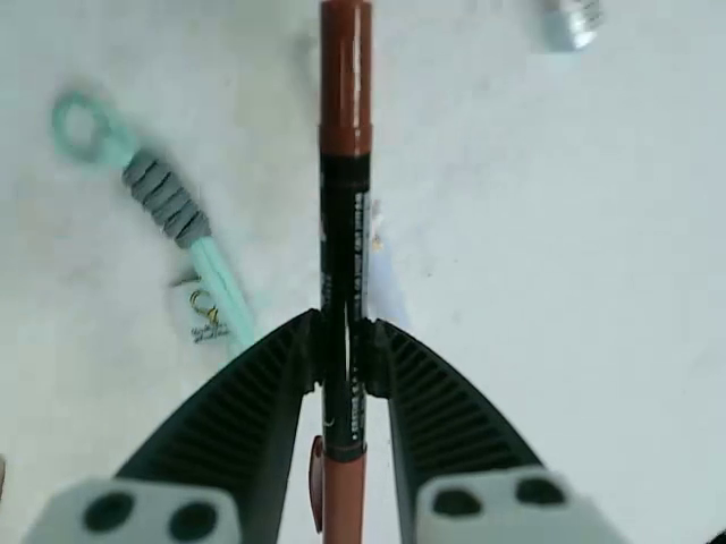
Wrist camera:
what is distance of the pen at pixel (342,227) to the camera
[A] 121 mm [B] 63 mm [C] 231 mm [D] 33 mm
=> A
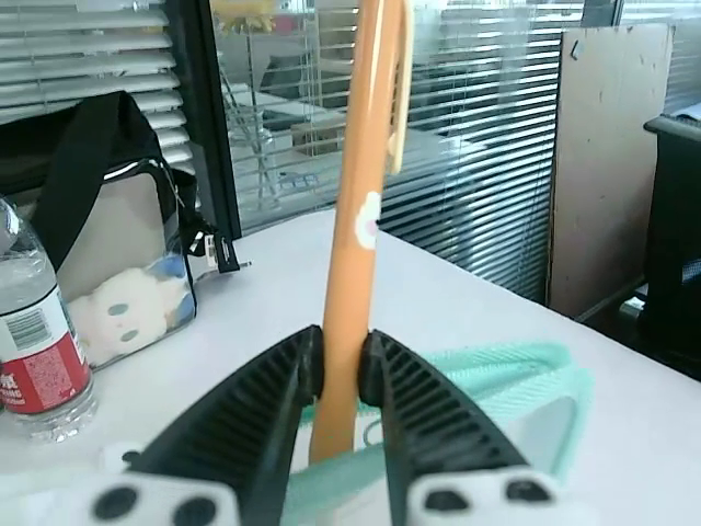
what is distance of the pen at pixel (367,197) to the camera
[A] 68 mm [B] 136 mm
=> B
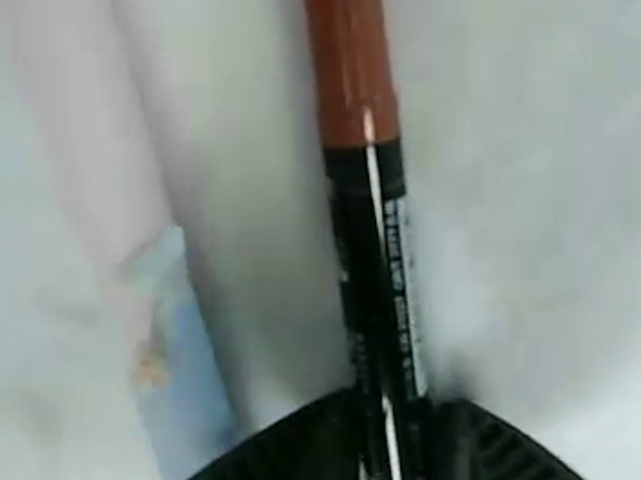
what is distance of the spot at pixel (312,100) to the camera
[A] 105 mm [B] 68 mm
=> A
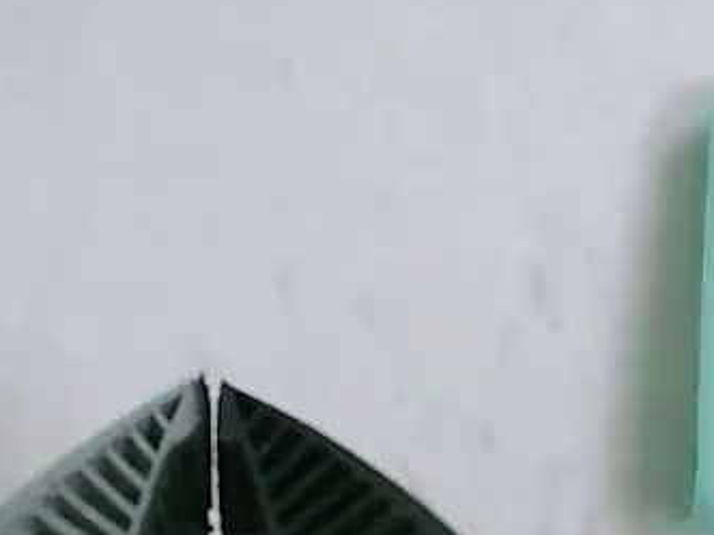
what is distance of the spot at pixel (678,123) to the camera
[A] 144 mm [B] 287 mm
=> B
